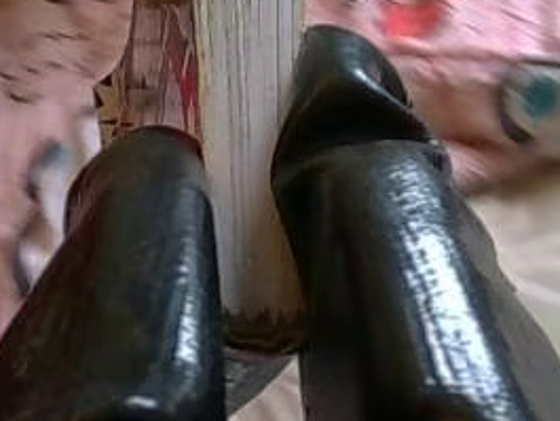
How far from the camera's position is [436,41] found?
67.4 cm

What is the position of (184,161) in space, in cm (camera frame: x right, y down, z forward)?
(-0.9, -0.4, 7.7)

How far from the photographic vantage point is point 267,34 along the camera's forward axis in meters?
0.084

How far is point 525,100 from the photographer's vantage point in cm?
57.7

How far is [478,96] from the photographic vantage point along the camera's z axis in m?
0.581

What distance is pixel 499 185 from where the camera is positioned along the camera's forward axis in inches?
23.11

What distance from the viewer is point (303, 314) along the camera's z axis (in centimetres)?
8.1

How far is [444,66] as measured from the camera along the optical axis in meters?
0.591

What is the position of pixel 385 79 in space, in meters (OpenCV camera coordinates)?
(0.010, -0.013, 0.088)

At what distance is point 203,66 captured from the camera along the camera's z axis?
0.269 ft

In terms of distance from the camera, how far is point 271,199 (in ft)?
0.268
